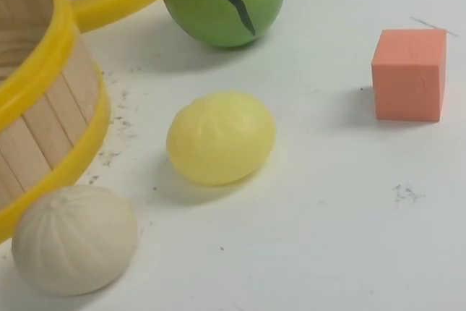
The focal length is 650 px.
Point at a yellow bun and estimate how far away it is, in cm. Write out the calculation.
Position in the image: (222, 128)
Opposite edges: (168, 155), (272, 121)
Apparent size = sqrt((272 - 168)^2 + (155 - 121)^2) = 109 px
Actual size ≈ 5.2 cm
Depth = focal length * actual size / apparent size = 650 * 5.2 / 109 = 31.0 cm
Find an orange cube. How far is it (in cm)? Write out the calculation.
Position in the image: (408, 61)
Opposite edges: (406, 121), (409, 30)
Apparent size = sqrt((409 - 406)^2 + (121 - 30)^2) = 91 px
Actual size ≈ 4.6 cm
Depth = focal length * actual size / apparent size = 650 * 4.6 / 91 = 32.9 cm
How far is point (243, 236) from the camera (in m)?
0.300
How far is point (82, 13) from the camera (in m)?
0.452
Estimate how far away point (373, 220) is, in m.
0.294
